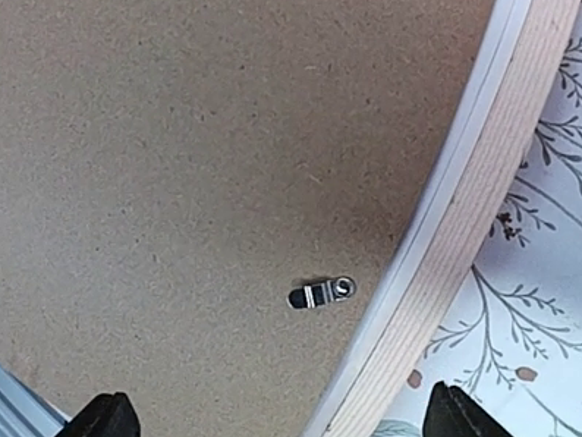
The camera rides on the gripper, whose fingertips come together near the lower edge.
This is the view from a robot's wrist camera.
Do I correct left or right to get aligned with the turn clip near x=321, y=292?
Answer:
Looks like right.
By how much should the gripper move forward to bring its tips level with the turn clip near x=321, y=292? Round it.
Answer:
Approx. 7 cm.
